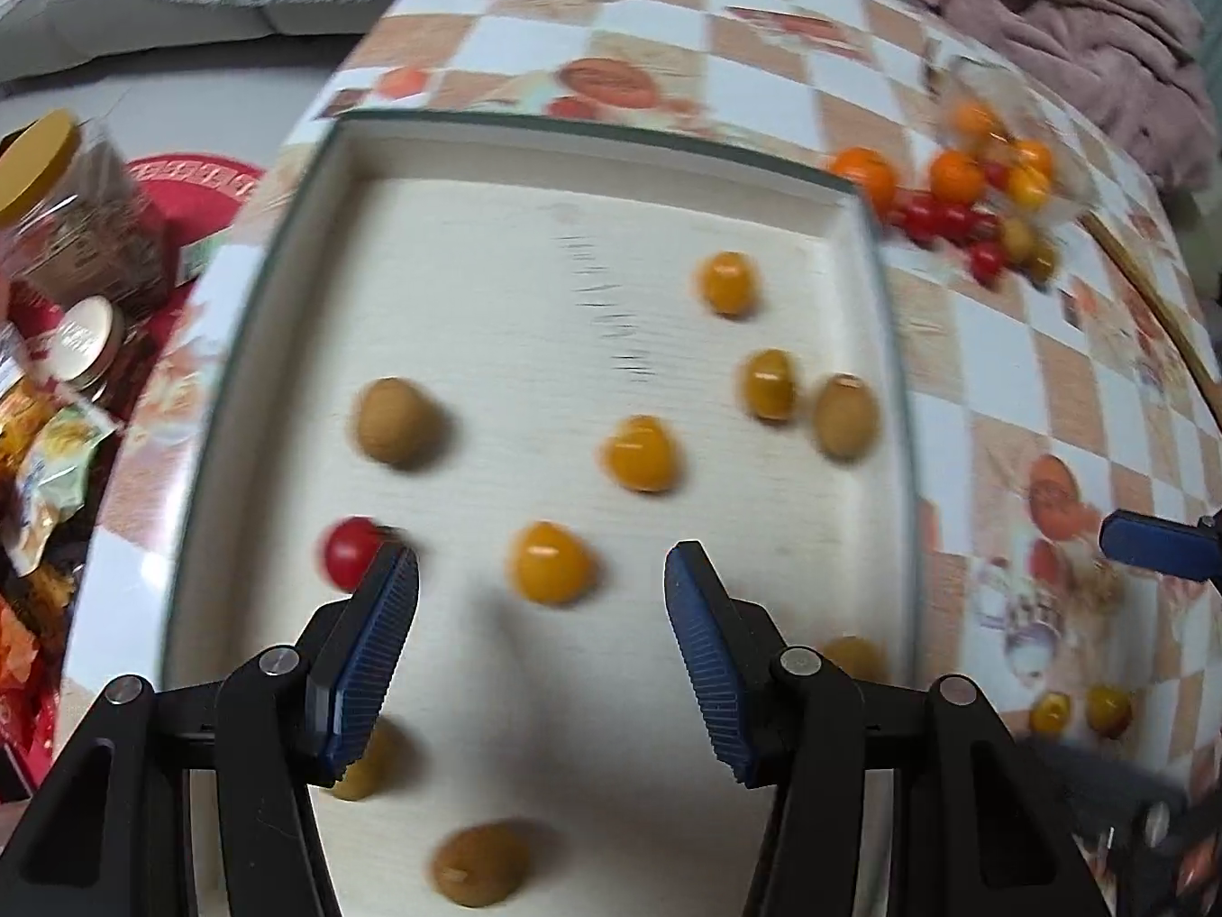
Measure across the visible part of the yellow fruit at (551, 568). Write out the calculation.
True span ≈ 2.2 cm
Edges: (529, 600), (576, 535)
Apparent span = √((576 − 529)² + (600 − 535)²) = 80 px
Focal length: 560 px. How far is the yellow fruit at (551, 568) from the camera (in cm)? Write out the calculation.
Depth = focal length × true span ÷ apparent span = 560 × 2.2 ÷ 80 = 15.4 cm
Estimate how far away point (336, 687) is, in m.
0.07
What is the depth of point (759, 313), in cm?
19.5
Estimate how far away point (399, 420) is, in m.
0.15
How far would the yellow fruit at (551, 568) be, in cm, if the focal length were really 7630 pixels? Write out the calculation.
Depth = focal length × true span ÷ apparent span = 7630 × 2.2 ÷ 80 = 209.8 cm
